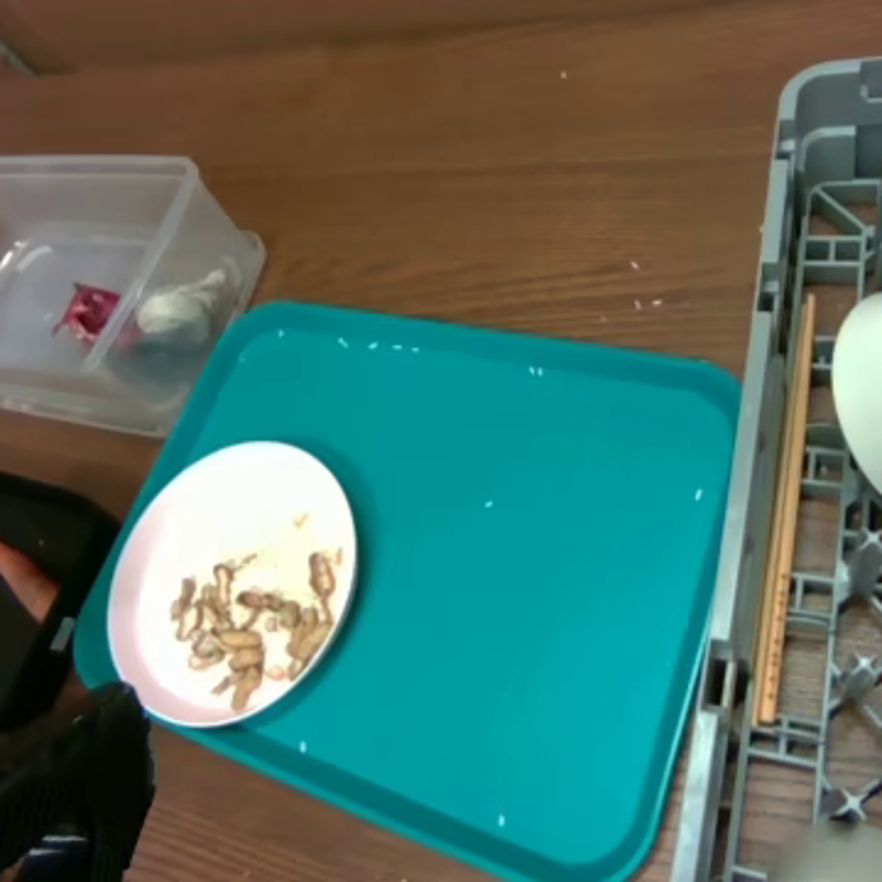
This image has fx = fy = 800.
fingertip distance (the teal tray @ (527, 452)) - 16.2 in.
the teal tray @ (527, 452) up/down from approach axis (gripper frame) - Down by 5.8 in.
